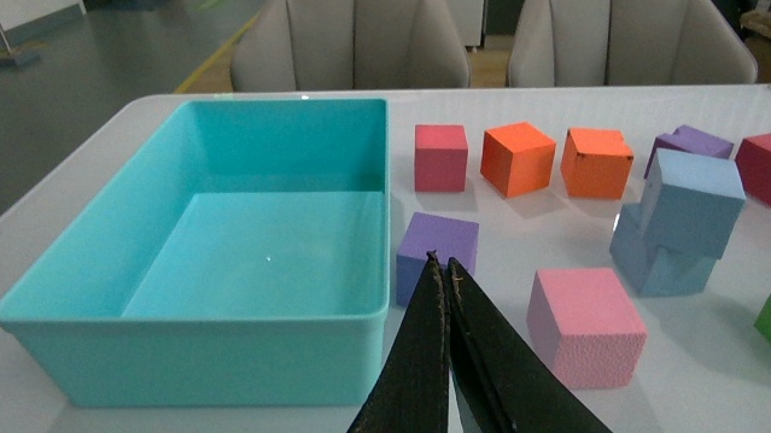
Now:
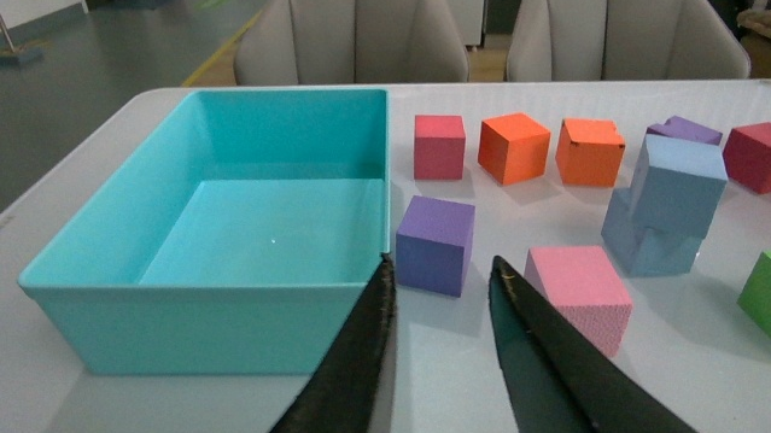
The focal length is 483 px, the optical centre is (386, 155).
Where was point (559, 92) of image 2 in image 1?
[562, 98]
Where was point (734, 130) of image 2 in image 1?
[745, 140]
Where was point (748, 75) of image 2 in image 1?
[756, 79]
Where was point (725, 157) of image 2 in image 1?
[740, 171]
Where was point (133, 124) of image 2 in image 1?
[125, 133]
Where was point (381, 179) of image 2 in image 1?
[381, 191]
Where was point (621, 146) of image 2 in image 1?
[630, 158]
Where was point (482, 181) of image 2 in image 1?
[484, 193]
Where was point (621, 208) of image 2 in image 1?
[632, 225]
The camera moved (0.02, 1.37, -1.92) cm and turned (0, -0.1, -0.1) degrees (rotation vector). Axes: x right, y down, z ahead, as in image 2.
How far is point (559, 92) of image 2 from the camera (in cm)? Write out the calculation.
Match in image 1: (562, 98)
Lens distortion: small
Corrected for the turn = (562, 98) rotated by (0, 0.1, 0.1) degrees = (563, 98)
Disparity in y = 98 - 92 = 6 px, too small to triangulate
Depth ≈ 82.0 cm
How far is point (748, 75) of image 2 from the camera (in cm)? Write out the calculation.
Match in image 1: (756, 79)
Lens distortion: small
Corrected for the turn = (756, 79) rotated by (0, 0.1, 0.1) degrees = (757, 80)
Disparity in x = 757 - 748 = 9 px, too small to triangulate
Depth ≈ 90.2 cm
